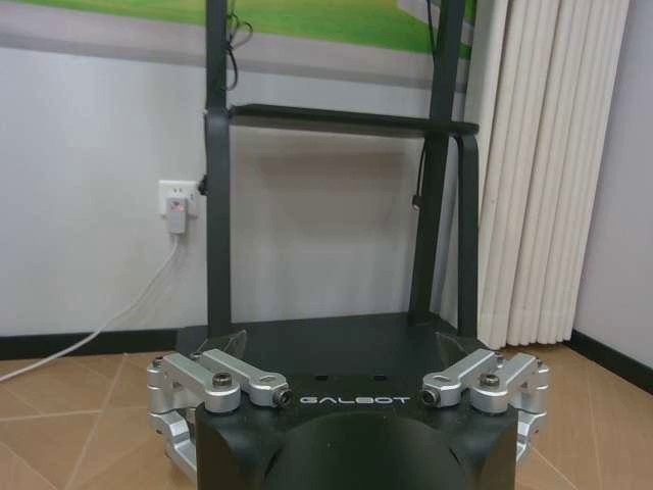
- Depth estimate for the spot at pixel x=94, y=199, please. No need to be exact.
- 91 centimetres
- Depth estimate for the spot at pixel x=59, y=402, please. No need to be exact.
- 80 centimetres
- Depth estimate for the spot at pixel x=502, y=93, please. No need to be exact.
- 93 centimetres
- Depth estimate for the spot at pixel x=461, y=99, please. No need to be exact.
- 105 centimetres
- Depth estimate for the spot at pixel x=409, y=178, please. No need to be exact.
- 108 centimetres
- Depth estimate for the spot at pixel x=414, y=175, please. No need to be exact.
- 108 centimetres
